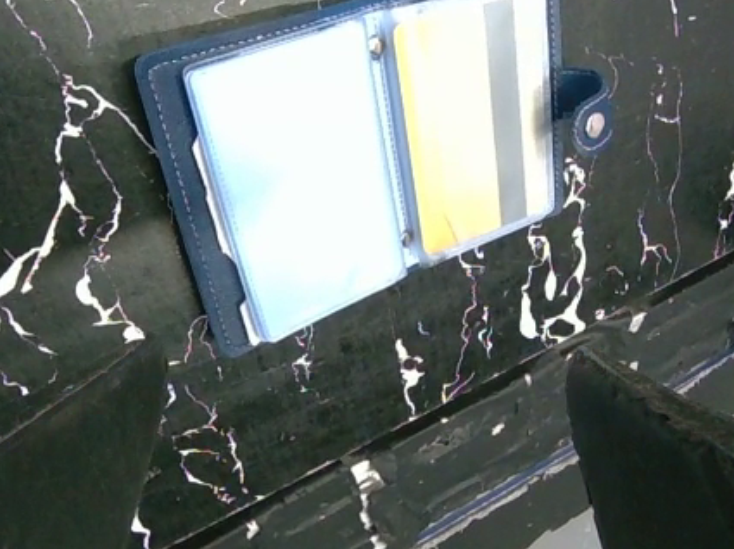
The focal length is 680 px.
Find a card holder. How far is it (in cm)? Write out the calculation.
Pixel: (361, 140)
Endpoints: (346, 3), (424, 266)
Size in the image = √((424 − 346)² + (266 − 3)²) = 274 px
Real size ≈ 9.9 cm
Depth = focal length × real size ÷ size in the image = 680 × 9.9 ÷ 274 = 24.6 cm
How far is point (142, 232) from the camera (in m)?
0.215
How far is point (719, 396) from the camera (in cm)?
42.1
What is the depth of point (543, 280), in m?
0.310
